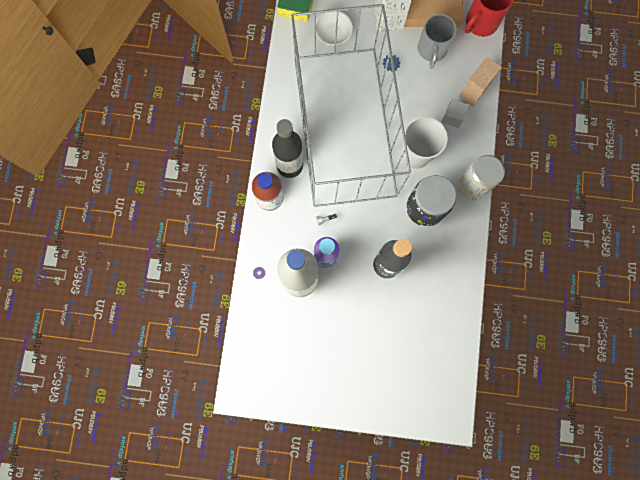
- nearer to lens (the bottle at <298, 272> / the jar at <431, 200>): bottle
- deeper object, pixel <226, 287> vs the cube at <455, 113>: pixel <226, 287>
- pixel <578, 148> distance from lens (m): 2.21
